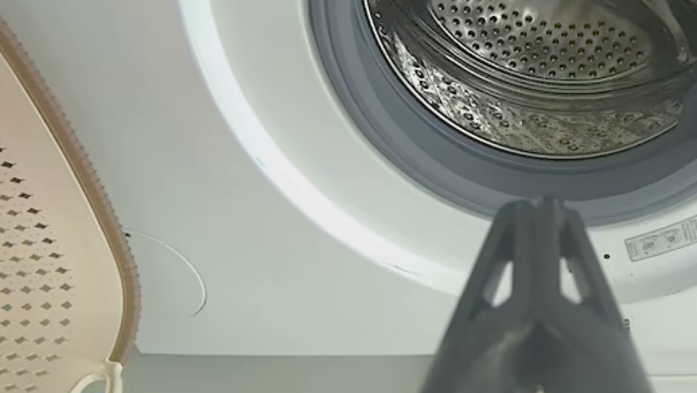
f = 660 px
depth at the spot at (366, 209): 0.56 m.
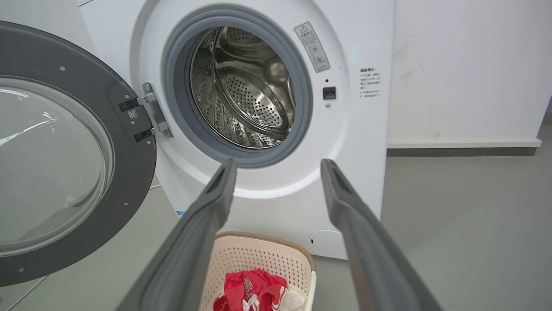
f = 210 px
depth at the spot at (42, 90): 0.35 m.
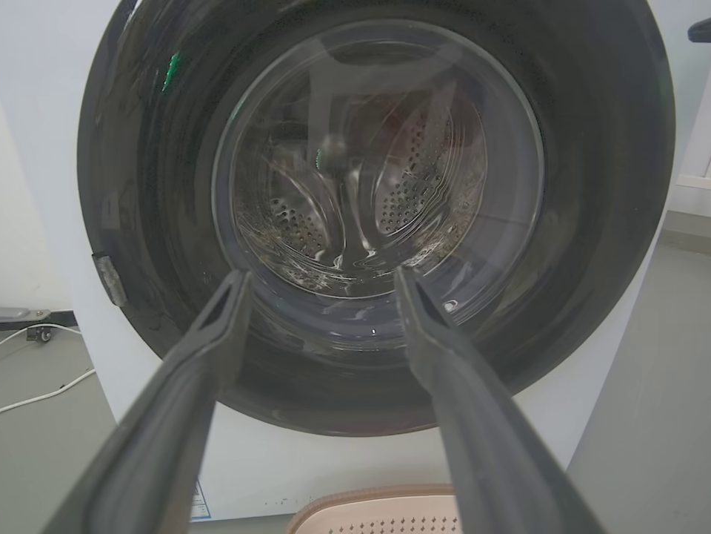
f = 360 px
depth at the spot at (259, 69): 0.27 m.
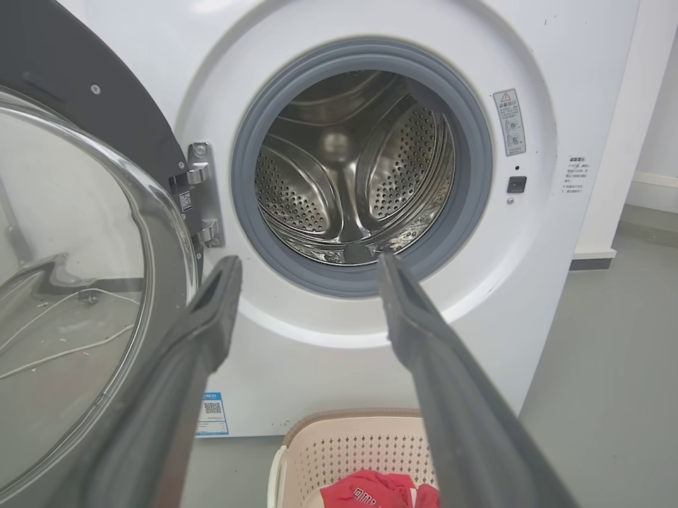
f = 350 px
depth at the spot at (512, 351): 0.57 m.
